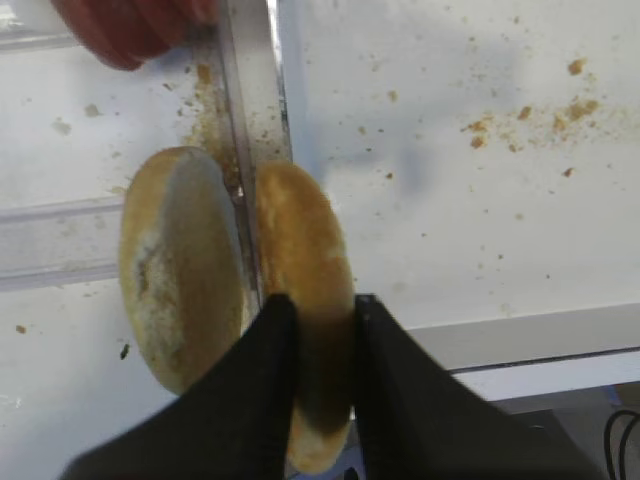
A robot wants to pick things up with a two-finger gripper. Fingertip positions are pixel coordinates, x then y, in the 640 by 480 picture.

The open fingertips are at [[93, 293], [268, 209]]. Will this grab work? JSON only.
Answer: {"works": true}

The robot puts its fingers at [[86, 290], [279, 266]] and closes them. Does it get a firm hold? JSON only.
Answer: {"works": true}

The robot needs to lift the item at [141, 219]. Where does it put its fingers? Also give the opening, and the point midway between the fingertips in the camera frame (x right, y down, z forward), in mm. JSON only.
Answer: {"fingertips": [[114, 269], [244, 253]], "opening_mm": 44, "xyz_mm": [-48, 15, 168]}

